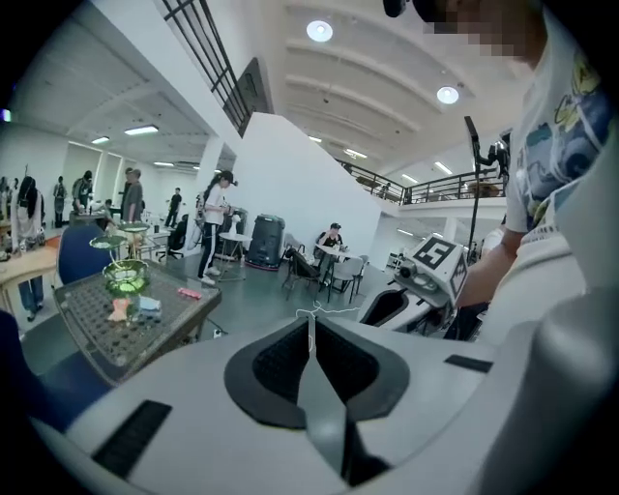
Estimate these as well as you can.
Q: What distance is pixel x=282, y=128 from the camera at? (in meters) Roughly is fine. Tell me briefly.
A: Its depth is about 3.1 metres.
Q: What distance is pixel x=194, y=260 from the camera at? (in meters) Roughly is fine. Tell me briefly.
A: Its depth is about 2.3 metres.
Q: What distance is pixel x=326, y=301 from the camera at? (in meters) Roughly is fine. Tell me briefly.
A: Its depth is about 2.3 metres.
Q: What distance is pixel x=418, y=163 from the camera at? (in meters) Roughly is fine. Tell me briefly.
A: Its depth is about 5.0 metres.
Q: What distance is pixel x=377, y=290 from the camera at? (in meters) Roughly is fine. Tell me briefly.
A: Its depth is about 0.2 metres.
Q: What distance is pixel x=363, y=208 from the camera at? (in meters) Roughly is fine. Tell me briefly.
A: Its depth is about 3.6 metres.
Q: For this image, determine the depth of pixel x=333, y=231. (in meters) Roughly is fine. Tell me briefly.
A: 3.1 metres.
